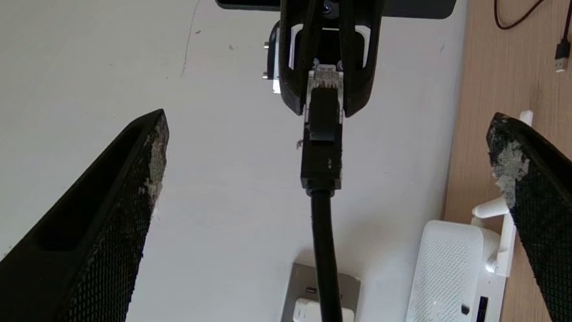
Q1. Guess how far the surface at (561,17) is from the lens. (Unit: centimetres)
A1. Along the camera's viewing axis, the surface at (561,17) is 44.7 centimetres out.

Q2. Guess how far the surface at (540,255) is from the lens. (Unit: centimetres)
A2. Along the camera's viewing axis, the surface at (540,255) is 7.8 centimetres out.

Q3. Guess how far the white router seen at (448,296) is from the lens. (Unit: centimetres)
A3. Along the camera's viewing axis, the white router seen at (448,296) is 46.8 centimetres out.

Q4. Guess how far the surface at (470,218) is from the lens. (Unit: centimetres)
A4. Along the camera's viewing axis, the surface at (470,218) is 51.8 centimetres out.

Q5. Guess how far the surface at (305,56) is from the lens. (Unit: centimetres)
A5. Along the camera's viewing axis, the surface at (305,56) is 13.6 centimetres out.

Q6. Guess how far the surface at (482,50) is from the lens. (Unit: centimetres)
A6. Along the camera's viewing axis, the surface at (482,50) is 58.7 centimetres out.

